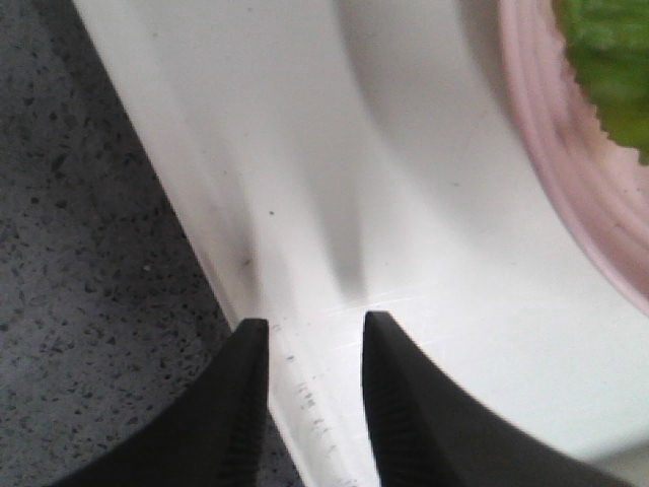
### How far away does the point at (183, 91) sit from the point where this was shot?
Approx. 13.1 centimeters.

### So how far away from us is the point at (128, 328) in this picture?
Approx. 14.8 centimeters.

### What is the depth value of the point at (132, 385)?
Approx. 15.2 centimeters.

